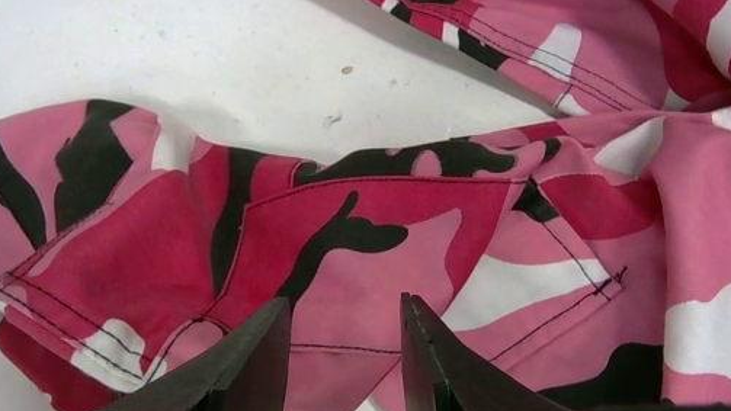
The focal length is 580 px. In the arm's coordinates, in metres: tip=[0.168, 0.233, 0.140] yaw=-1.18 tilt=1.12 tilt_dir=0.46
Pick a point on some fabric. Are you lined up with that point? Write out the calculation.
Fabric: pixel (625, 249)
Where the gripper would land if lowered vertically: (374, 326)
Error right in the image ≈ 0.095 m
Error up in the image ≈ 0.030 m
Image right, in the arm's axes = (cos(yaw), sin(yaw)) = (cos(-1.18), sin(-1.18)) = (0.381, -0.925)
Image up, in the arm's axes = (-sin(yaw), cos(yaw)) = (0.925, 0.381)
Move = error right × image right + error up × image up = 0.095 × (0.381, -0.925) + 0.030 × (0.925, 0.381) = (0.064, -0.076) m
Goal = tip + move = (0.168, 0.233) + (0.064, -0.076) = (0.232, 0.157) m
Distance to move = √(0.064² + (-0.076)²) = 0.099 m
Lined up (within 0.02 m)? 0.099 ≥ 0.02, so no
